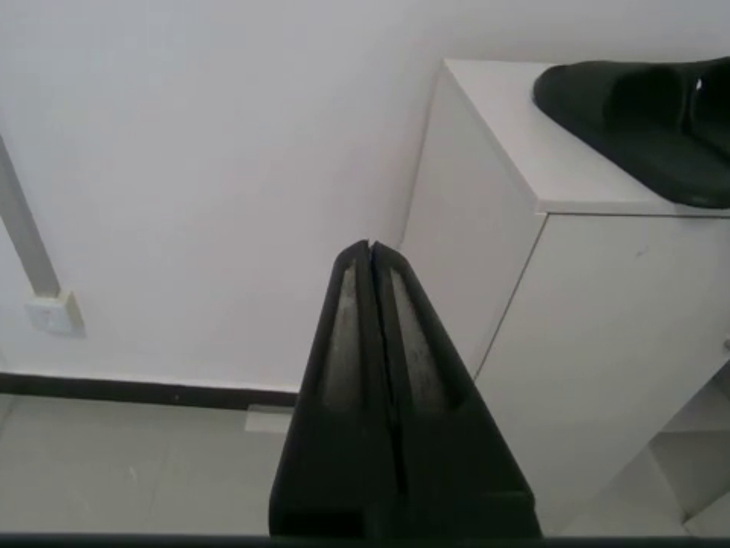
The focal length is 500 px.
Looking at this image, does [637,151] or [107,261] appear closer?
[637,151]

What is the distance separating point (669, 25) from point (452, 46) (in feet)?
0.644

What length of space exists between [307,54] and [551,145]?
0.264 m

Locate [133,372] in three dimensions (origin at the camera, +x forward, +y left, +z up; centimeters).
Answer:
(74.1, 35.7, -15.1)

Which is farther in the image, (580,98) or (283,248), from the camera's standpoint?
(283,248)

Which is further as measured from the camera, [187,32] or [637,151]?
[187,32]

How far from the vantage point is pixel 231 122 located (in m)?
0.500

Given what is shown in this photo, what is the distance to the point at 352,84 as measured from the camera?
0.483m

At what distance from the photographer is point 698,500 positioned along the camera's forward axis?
65.4 cm

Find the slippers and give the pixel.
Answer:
(650, 113)

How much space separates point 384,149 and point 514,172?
258mm

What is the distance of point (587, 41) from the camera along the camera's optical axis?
0.476 metres

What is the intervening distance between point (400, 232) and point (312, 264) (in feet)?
0.381

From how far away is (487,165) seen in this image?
32.2cm

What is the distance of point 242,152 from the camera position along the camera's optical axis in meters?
0.520

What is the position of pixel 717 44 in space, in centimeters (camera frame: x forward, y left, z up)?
(48.3, -32.4, 21.2)

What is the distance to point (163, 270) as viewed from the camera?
61.4 cm

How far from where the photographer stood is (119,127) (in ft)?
1.632
